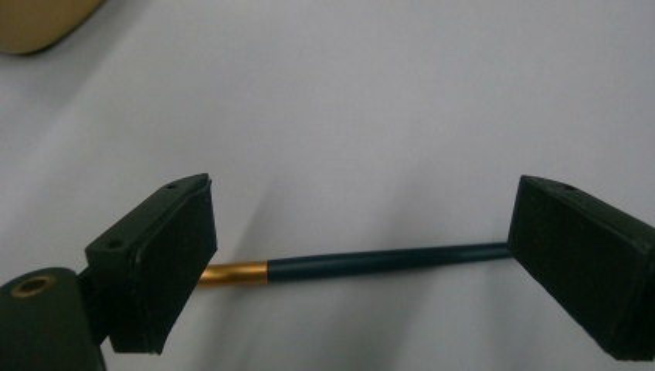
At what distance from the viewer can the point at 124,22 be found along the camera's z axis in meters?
0.15

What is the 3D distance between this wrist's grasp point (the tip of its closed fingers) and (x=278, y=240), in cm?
3.4

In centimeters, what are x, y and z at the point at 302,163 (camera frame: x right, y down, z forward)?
(-1.0, -0.9, 13.2)

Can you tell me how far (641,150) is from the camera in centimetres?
13.6

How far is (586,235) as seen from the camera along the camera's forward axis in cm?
7.0

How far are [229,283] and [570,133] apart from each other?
0.15 metres

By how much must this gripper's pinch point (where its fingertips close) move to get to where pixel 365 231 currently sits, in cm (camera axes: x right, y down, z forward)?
(0.4, 1.5, 1.2)

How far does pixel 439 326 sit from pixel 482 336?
15mm

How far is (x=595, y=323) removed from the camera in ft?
0.23

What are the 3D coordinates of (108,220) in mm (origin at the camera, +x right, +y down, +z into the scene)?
(-81, 13, 123)

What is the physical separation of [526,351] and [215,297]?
0.11 metres

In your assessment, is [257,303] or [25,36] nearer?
[257,303]

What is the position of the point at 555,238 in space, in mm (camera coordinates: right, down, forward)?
(54, 13, 79)

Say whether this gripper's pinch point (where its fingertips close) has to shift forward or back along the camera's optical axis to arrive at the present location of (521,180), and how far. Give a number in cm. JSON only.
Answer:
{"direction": "back", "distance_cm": 2.2}

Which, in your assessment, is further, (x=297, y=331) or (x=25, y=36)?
(x=25, y=36)

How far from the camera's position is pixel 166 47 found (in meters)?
0.15

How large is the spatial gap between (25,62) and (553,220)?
0.673 feet

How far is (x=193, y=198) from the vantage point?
8.1 cm

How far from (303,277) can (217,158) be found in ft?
0.19

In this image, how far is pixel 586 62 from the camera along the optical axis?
0.493 ft

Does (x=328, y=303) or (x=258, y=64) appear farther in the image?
(x=258, y=64)

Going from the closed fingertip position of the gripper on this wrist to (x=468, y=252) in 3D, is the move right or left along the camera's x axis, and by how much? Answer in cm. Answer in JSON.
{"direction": "right", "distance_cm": 4.0}

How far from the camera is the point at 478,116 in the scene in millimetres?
140

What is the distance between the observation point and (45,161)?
130 millimetres

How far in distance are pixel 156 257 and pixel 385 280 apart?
0.08 m
